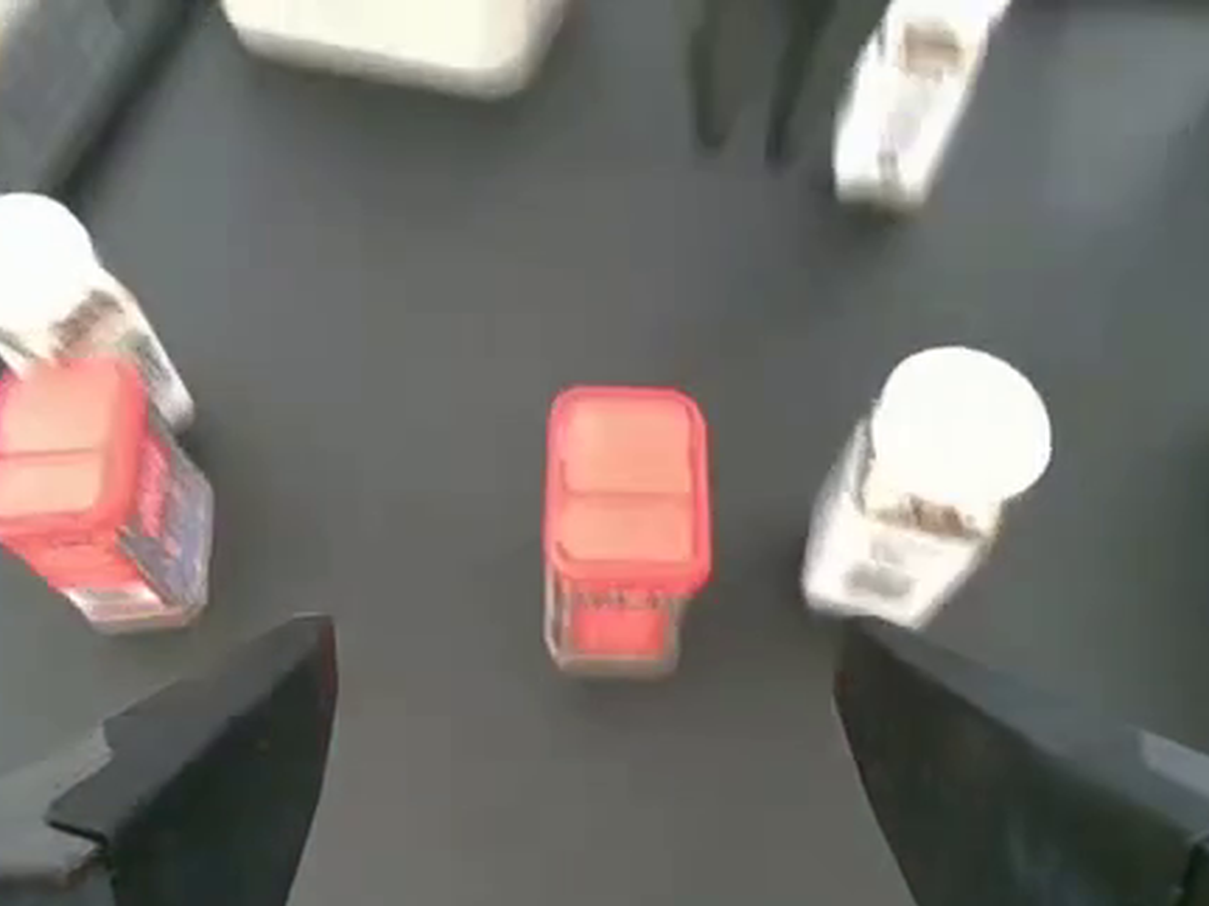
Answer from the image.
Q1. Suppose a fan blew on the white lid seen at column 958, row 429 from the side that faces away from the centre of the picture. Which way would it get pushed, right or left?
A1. Left.

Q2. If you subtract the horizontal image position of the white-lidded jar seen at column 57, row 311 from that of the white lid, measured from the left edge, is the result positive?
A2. Yes.

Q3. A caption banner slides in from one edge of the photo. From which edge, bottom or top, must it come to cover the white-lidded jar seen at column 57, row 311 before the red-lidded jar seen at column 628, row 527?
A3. Top.

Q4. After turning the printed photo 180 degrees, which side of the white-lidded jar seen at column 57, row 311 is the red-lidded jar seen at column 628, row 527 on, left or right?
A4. Left.

